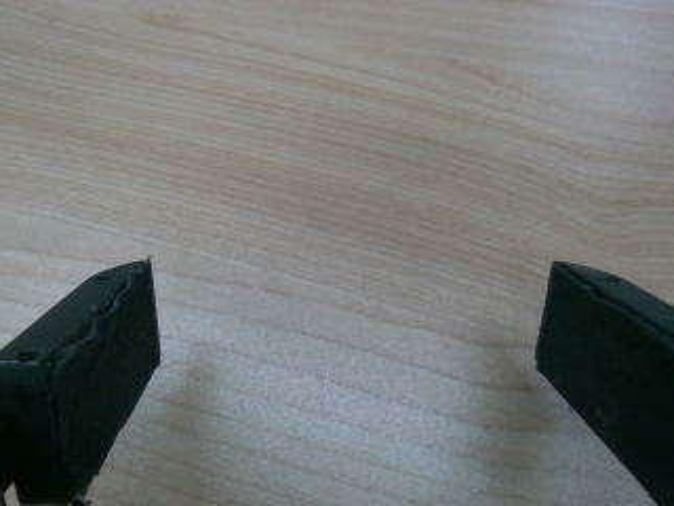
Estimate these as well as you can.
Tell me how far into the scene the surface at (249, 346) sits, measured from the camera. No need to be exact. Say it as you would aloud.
one hundred fourteen millimetres
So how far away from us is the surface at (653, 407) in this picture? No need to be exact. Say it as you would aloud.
sixty-seven millimetres
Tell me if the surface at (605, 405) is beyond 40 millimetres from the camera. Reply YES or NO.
YES
